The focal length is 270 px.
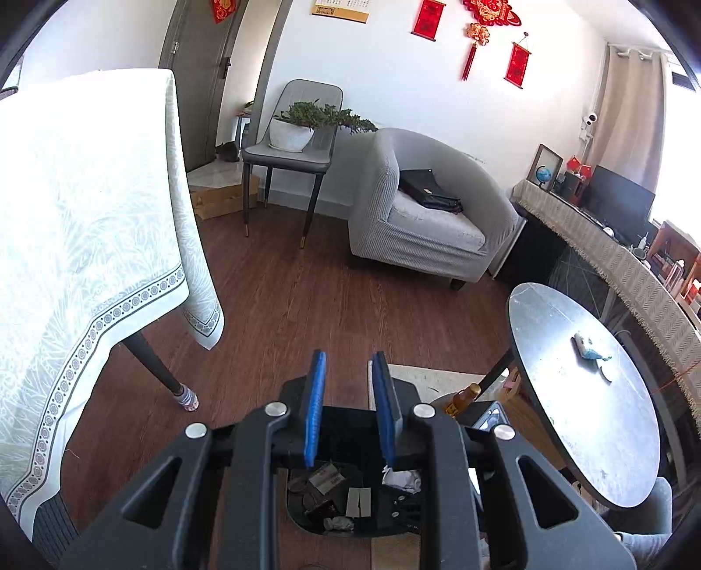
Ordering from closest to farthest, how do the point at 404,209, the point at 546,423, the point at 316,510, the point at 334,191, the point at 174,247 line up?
1. the point at 546,423
2. the point at 174,247
3. the point at 316,510
4. the point at 404,209
5. the point at 334,191

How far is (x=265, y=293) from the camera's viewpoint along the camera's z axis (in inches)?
39.40

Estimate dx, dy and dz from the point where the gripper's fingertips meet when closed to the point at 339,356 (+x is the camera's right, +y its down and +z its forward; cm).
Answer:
(-3.0, 18.0, 73.0)

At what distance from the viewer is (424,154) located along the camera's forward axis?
133.8 cm

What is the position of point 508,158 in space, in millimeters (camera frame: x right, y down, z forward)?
(1046, -865, 1386)

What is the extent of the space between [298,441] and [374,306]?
3.430ft

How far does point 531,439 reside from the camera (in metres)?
0.31

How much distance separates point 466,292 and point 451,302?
184 millimetres

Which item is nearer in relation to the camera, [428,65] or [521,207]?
[428,65]

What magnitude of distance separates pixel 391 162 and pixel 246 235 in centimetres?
79.7

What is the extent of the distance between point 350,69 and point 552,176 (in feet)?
4.99

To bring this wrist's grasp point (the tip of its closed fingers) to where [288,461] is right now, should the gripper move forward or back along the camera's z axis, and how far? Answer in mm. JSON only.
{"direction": "back", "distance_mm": 66}

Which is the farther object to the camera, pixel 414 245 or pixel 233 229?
pixel 233 229

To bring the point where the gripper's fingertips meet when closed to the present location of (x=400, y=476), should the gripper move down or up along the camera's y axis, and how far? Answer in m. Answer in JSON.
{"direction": "down", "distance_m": 0.183}

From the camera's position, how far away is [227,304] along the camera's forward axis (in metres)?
0.90

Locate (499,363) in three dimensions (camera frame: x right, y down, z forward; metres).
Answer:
(0.354, 0.172, 0.545)

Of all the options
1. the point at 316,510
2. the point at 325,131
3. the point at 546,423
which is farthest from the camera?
the point at 325,131

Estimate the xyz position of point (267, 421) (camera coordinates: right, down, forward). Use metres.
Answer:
(-0.024, 0.040, 0.072)

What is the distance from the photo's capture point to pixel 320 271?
1200mm

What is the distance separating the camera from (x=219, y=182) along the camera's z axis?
70.29 inches

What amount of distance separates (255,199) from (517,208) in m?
1.73

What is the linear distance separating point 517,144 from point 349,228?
1.28 meters

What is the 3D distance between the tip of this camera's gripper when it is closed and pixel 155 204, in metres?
0.26

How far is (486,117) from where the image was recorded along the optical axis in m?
1.24

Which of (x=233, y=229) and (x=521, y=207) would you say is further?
(x=521, y=207)

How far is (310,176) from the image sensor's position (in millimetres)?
1544

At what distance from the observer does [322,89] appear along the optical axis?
3.862 ft
